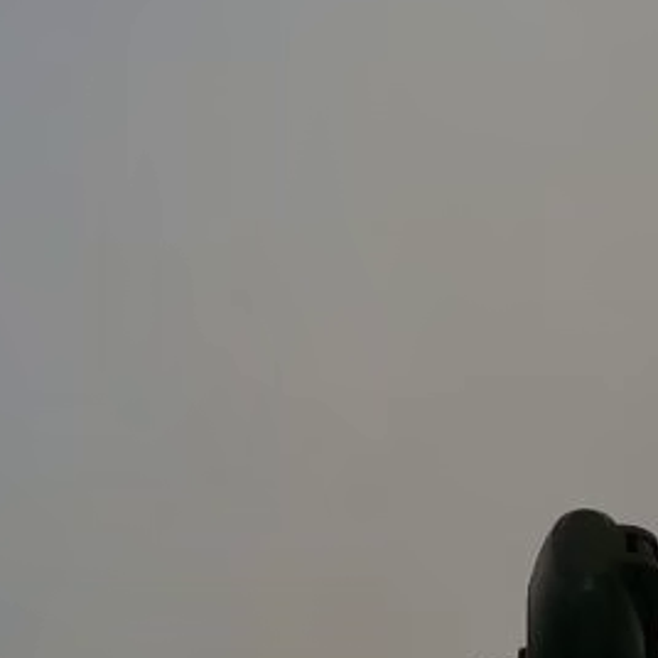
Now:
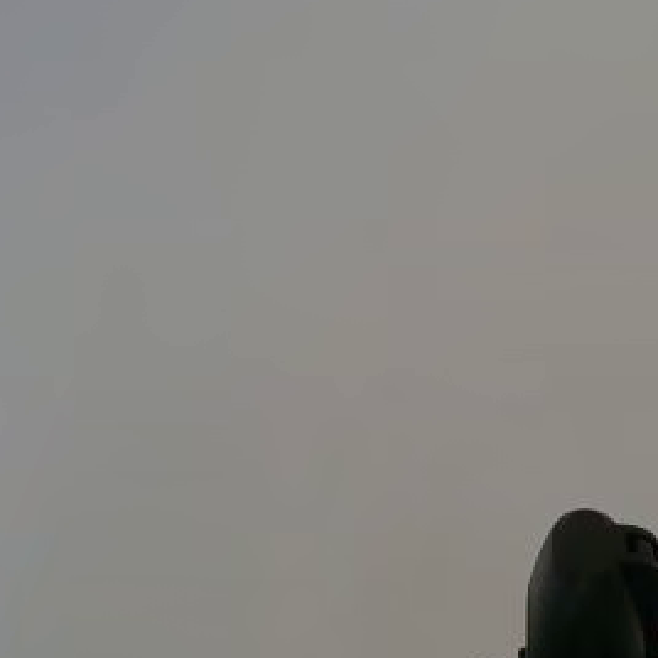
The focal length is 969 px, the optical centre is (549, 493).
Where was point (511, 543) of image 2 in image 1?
[309, 563]
